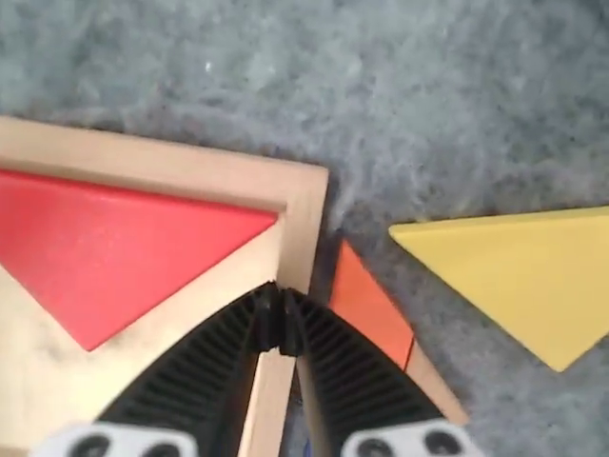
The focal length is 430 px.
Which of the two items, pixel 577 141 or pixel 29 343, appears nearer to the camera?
pixel 577 141

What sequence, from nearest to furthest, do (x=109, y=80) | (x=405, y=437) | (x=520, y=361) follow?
(x=405, y=437) → (x=109, y=80) → (x=520, y=361)

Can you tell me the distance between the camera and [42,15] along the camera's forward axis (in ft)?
0.377

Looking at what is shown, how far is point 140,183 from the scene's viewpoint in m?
0.122

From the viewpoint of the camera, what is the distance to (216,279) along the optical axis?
134mm

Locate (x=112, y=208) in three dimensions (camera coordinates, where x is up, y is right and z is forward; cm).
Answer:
(0.4, -5.3, 12.4)

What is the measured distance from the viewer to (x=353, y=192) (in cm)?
12.7

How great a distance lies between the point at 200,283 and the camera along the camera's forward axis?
0.440 ft

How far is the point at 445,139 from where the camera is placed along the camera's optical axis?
0.399 feet

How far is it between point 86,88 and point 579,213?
14.2 cm

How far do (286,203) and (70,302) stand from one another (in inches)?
2.88

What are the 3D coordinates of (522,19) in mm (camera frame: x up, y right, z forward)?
(53, 58, 112)

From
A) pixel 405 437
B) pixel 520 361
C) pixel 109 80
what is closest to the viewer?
pixel 405 437

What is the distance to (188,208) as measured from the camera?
0.123 metres

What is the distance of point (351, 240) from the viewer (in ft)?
0.430

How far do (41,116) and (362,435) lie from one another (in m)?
0.117

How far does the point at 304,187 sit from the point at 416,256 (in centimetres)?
3.8

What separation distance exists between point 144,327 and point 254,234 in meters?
0.051

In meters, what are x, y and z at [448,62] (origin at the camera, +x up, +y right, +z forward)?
(0.043, 0.040, 0.116)

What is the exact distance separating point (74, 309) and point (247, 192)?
0.216 feet

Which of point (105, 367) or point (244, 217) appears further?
point (105, 367)

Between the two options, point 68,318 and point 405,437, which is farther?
point 68,318

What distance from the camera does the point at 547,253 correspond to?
0.403 ft
